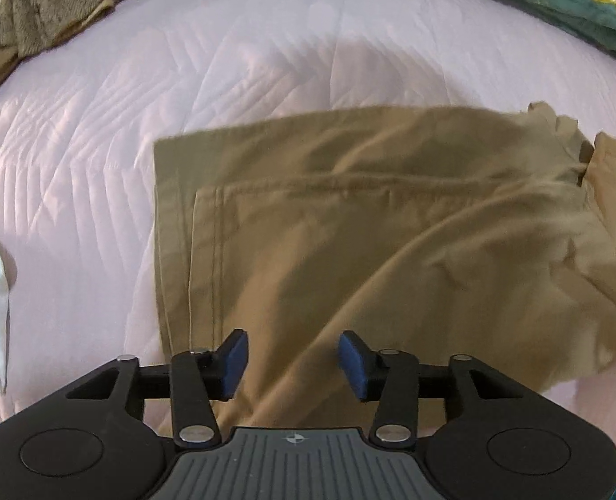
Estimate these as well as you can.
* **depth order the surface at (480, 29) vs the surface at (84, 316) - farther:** surface at (480, 29)
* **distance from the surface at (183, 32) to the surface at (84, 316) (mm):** 352
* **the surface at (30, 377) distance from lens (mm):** 188
